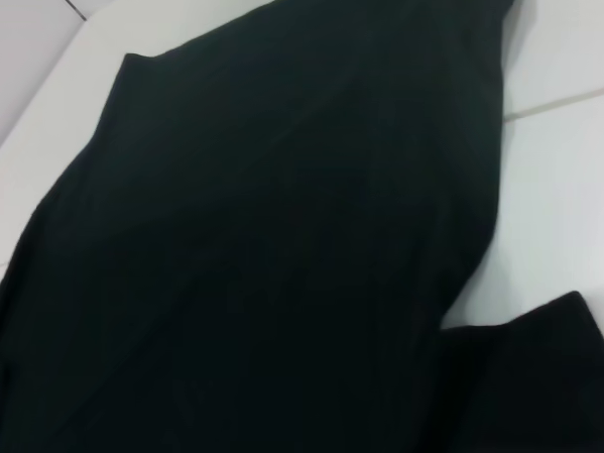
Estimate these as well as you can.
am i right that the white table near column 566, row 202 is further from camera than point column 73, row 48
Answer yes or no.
no

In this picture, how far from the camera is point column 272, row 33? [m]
~0.608 metres

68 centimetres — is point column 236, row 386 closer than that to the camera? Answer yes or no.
yes

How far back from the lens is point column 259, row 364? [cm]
~33.9 centimetres

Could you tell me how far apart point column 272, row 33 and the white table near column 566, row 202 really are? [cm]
~39.2 centimetres

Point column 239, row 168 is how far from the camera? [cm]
~48.8 centimetres

